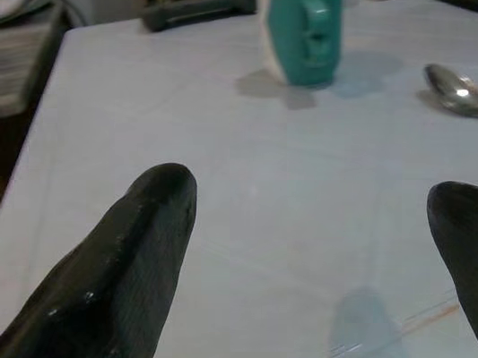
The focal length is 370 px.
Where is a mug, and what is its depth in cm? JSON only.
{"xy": [305, 28], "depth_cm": 29.6}
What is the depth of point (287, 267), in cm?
17.5
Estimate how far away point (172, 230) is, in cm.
8.2
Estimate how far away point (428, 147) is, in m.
0.257
